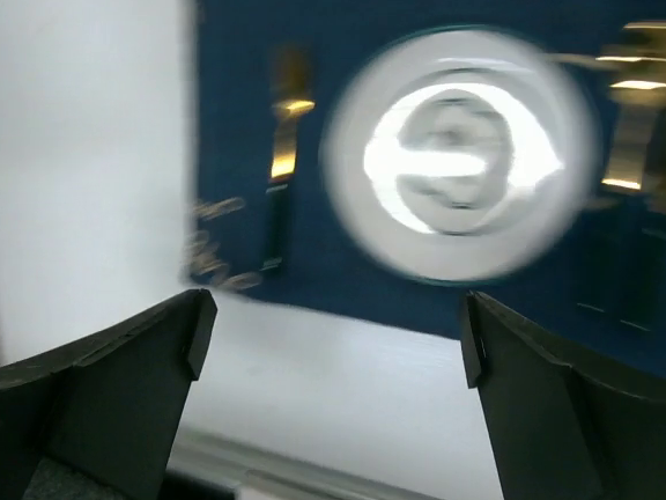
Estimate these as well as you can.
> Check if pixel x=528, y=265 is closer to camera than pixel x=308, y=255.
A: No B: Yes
B
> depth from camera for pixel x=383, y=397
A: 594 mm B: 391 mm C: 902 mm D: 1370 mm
B
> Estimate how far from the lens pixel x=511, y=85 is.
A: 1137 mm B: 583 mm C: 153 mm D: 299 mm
D
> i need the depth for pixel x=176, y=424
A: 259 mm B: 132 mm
B
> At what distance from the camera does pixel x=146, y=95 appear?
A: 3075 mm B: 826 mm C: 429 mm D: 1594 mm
C
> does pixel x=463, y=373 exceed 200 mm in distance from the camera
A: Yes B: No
A
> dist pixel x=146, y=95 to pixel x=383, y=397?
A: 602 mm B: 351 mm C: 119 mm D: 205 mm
B
